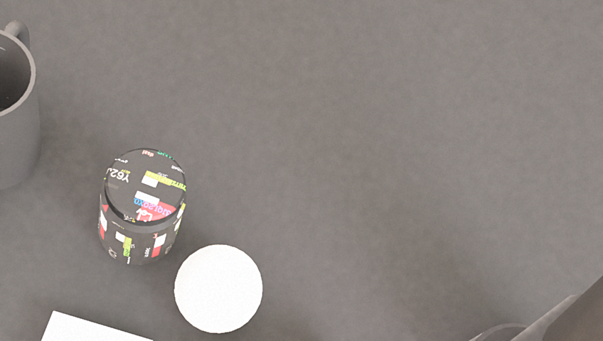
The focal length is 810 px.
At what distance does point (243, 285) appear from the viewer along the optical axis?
0.594 m

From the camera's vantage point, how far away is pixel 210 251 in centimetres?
60.6

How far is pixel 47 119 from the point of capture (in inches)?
26.84

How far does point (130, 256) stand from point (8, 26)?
0.194m

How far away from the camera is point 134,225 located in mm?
577

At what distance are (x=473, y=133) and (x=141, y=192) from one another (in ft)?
1.172

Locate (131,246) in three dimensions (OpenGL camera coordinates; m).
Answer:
(-0.128, -0.057, -0.604)

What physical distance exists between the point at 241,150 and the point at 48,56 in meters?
0.188

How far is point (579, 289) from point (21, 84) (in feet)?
1.691

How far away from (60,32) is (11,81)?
106 mm

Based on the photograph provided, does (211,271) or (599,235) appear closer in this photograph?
(211,271)

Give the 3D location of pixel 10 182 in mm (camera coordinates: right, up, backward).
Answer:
(-232, -9, -642)

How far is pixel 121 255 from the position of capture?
0.626 m

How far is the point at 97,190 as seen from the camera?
0.665 meters

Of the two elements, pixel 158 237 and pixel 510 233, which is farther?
pixel 510 233

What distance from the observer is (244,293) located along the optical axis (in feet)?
1.949

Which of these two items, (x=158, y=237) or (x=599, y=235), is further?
(x=599, y=235)

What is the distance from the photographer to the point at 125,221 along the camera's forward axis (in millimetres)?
572

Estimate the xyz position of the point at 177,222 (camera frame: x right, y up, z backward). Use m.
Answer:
(-0.092, -0.038, -0.599)

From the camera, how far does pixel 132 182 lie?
57.3 centimetres

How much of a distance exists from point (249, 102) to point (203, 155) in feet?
0.237

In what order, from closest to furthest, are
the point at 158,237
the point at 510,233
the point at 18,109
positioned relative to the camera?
the point at 18,109 → the point at 158,237 → the point at 510,233

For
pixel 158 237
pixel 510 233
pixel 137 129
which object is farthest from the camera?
pixel 510 233
